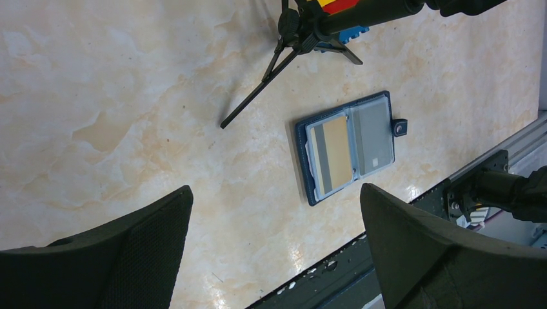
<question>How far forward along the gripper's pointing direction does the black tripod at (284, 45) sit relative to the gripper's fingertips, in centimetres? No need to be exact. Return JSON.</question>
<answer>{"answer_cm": 17}</answer>
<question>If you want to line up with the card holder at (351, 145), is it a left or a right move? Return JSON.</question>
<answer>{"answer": "right"}</answer>
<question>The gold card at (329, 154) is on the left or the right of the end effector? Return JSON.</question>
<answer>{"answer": "right"}</answer>
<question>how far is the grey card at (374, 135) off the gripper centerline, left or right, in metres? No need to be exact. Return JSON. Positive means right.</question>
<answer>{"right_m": 0.12}</answer>
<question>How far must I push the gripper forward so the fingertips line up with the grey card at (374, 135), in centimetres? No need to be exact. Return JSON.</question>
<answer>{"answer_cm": 17}</answer>
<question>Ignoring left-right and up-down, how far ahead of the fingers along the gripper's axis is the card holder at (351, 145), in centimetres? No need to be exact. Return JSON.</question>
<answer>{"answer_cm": 15}</answer>
